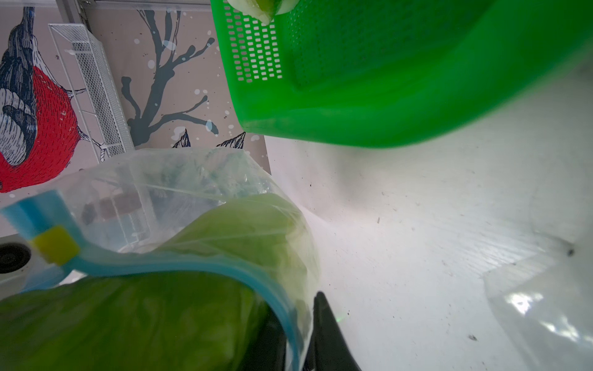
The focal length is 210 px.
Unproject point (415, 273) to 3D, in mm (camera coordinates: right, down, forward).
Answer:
(113, 80, 199)

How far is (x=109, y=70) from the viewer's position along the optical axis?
45.7cm

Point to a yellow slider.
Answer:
(56,246)

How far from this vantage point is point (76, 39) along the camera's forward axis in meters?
0.419

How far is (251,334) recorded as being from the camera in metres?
0.078

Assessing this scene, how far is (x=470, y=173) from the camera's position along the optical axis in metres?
0.137

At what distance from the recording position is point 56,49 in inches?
17.91

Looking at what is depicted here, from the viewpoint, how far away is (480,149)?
0.423ft

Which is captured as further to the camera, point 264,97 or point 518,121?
point 264,97

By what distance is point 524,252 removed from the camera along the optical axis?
0.121 meters

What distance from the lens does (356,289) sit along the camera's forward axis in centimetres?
30.9

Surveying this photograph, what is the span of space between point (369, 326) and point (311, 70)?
1.135ft

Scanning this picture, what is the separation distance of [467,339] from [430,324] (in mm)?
33

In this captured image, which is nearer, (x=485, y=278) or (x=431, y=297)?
(x=485, y=278)

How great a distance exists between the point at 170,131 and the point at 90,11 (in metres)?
0.273

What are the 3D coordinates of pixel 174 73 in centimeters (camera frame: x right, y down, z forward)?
(-32.6, -27.0, 54.9)

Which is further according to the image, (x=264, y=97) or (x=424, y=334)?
(x=264, y=97)

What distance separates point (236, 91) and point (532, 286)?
364mm
